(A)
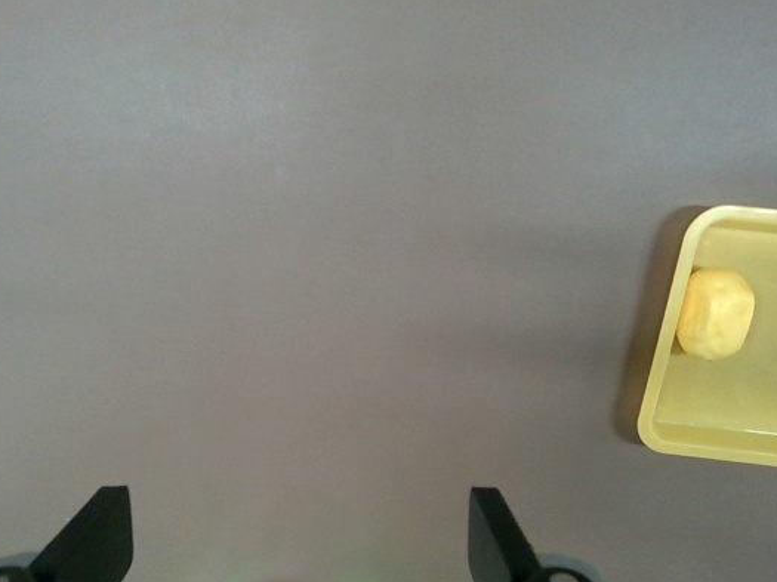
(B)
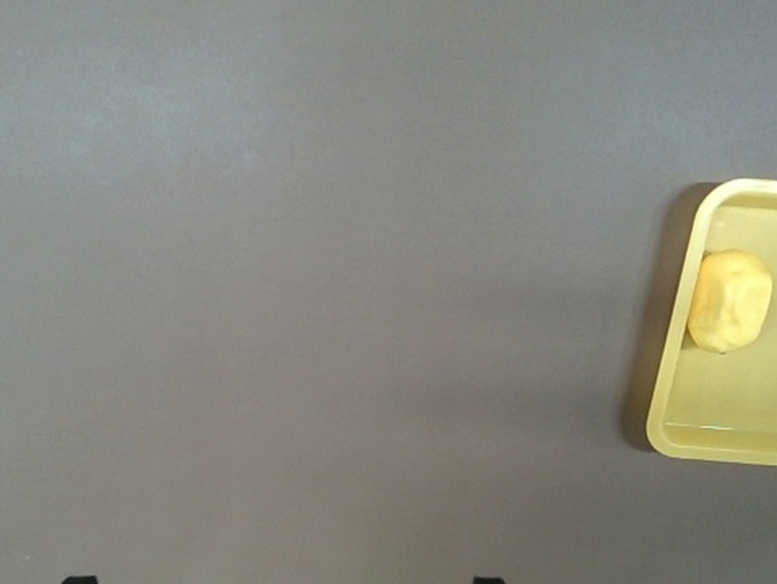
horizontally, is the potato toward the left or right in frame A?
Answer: right
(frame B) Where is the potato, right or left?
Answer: right
